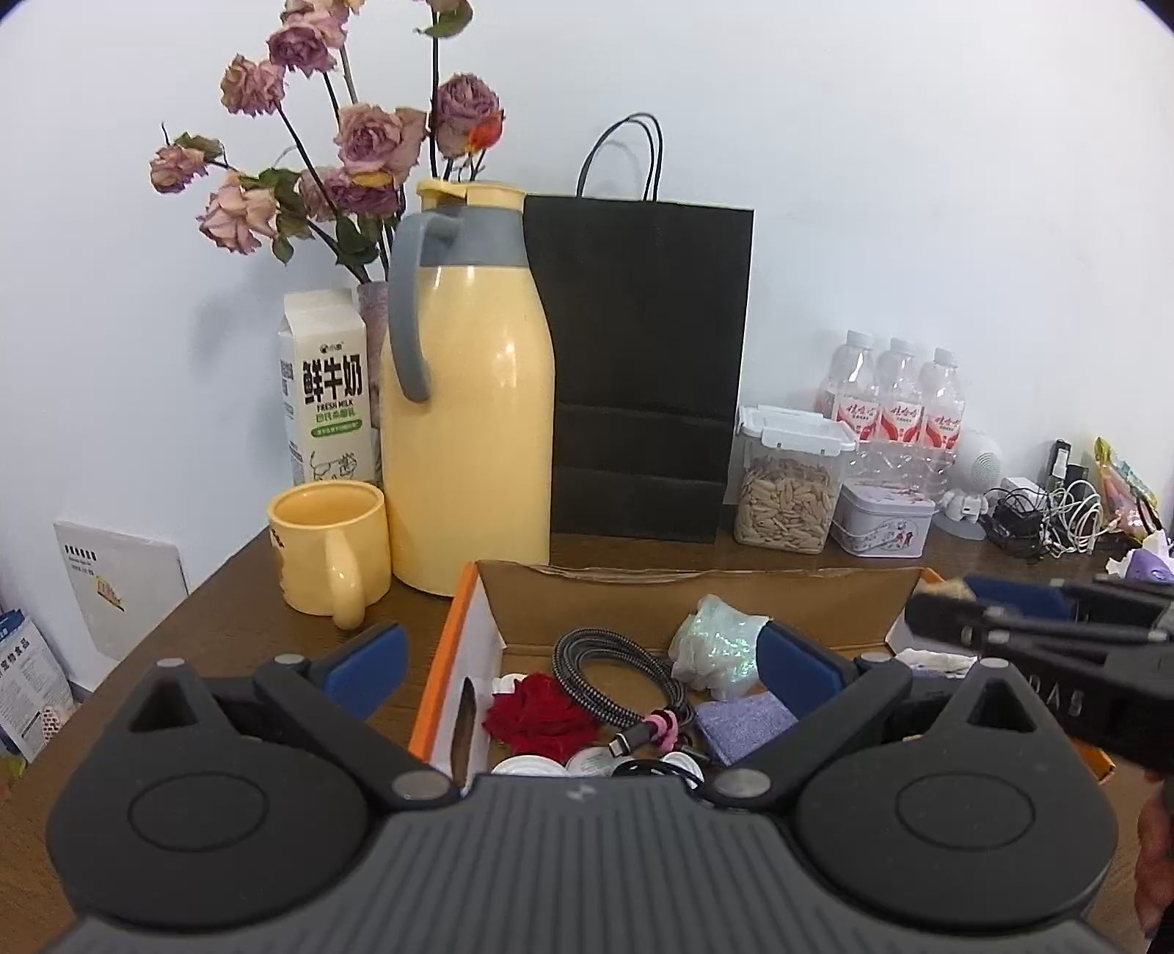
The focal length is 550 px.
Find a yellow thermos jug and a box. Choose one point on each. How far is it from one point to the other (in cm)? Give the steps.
Yellow thermos jug: pixel (467, 409), depth ≈ 37.3 cm
Box: pixel (878, 521), depth ≈ 51.3 cm
Offset across the image ≈ 40.0 cm
Depth offset = 51.3 - 37.3 = 14.0 cm
Distance = sqrt(offset across the image^2 + depth offset^2) = sqrt(40.0^2 + 14.0^2) = 42.4 cm
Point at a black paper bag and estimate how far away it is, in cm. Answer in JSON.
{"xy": [642, 286], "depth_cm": 47.9}
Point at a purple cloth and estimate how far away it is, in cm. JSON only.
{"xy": [739, 726], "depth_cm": 26.3}
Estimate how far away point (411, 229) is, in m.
0.299
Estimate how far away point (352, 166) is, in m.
0.351
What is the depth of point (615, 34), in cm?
46.9
